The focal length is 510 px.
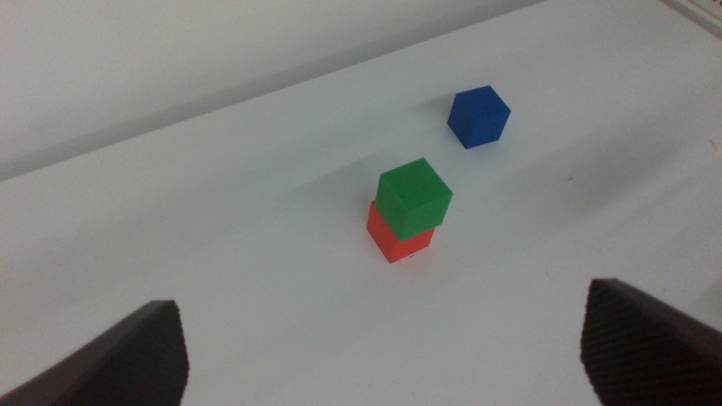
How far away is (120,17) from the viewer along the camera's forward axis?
0.55 m

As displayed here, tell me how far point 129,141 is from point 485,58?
0.48 metres

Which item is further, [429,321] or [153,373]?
[429,321]

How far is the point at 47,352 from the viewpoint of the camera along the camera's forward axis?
443 mm

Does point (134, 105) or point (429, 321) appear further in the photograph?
point (134, 105)

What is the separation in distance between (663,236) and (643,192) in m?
0.06

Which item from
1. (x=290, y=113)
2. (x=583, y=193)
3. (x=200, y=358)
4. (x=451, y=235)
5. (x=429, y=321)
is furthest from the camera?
(x=290, y=113)

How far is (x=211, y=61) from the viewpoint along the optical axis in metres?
0.65

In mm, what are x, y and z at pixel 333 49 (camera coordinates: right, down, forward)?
(-48, -225, 734)

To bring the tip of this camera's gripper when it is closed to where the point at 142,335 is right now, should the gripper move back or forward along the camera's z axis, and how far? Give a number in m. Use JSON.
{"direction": "back", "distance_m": 0.018}

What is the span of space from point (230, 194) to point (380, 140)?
193 mm

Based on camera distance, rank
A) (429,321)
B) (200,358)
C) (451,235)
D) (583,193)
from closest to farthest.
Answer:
(200,358) → (429,321) → (451,235) → (583,193)

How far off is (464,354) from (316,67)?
1.519ft

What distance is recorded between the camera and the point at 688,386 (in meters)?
0.08

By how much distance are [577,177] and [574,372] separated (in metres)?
0.24

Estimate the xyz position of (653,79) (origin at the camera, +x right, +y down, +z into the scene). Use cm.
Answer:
(40.9, -18.0, 73.0)

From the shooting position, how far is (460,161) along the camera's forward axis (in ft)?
2.02

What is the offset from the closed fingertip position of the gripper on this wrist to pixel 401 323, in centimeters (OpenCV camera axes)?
(2.9, 8.4, 36.8)

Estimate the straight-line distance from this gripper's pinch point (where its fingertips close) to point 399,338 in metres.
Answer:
0.37

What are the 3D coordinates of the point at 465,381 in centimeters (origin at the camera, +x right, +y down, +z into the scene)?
(8.8, 15.8, 45.8)

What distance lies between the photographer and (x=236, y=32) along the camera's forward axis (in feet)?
2.08

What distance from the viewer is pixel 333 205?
1.845ft

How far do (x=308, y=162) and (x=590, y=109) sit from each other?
1.257ft

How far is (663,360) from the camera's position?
90mm

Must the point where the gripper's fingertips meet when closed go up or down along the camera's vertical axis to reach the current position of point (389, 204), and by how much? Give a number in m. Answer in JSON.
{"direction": "up", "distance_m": 0.029}

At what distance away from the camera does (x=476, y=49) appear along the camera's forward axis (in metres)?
0.74

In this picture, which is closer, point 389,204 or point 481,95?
point 389,204
